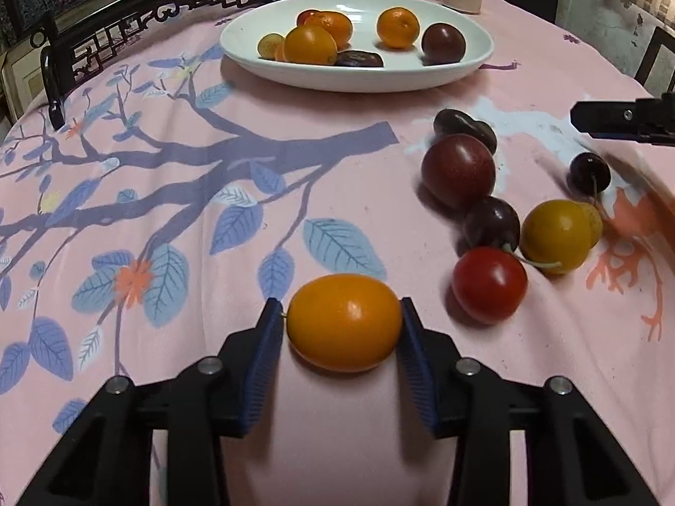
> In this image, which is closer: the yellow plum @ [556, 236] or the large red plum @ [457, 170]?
yellow plum
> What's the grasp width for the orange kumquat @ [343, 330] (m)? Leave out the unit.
0.041
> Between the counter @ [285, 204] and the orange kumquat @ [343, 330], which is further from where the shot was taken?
counter
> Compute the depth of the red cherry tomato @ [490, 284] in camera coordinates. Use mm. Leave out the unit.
109
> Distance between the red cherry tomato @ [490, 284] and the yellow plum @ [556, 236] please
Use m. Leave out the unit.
0.044
